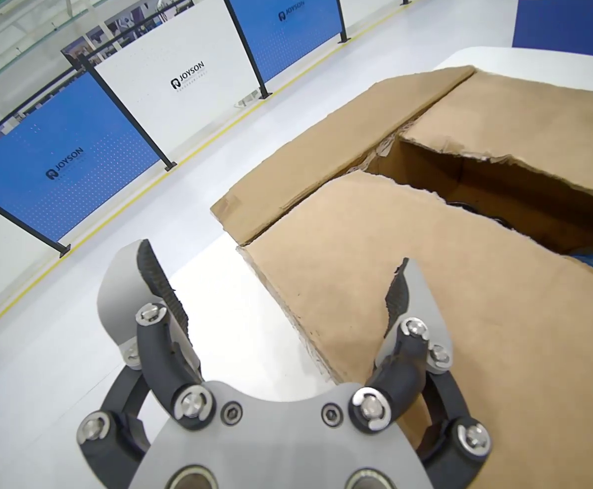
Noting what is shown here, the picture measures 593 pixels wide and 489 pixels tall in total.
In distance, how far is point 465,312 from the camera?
11.0 centimetres

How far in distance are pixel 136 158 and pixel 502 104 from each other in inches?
114.65

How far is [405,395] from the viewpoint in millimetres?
72

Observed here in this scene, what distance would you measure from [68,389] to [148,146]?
222.1 cm

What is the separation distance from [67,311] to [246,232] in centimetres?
219.8

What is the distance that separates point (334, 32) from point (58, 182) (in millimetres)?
3747

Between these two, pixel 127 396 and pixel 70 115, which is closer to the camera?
pixel 127 396

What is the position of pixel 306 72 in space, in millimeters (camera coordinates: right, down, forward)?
(123, -2137, 2942)

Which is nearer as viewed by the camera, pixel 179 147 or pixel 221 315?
pixel 221 315

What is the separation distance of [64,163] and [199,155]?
4.050 ft

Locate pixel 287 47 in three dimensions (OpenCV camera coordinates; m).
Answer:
(-0.107, -2.396, 2.842)

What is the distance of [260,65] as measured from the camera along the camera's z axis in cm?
273.7

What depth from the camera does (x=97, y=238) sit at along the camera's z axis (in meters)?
2.096

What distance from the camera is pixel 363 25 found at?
3413 mm

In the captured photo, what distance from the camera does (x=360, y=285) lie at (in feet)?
0.417

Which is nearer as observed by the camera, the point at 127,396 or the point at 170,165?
the point at 127,396

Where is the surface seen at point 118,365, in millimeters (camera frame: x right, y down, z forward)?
(-943, 641, 1145)

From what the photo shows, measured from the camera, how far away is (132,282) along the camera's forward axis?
7.7 cm

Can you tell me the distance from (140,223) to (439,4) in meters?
4.658

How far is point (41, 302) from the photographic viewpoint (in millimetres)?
1749

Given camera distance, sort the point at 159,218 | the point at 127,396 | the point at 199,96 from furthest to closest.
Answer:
the point at 199,96 → the point at 159,218 → the point at 127,396

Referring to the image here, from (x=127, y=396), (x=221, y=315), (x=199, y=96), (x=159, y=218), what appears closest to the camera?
(x=127, y=396)

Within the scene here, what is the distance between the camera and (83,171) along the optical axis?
81.50 inches
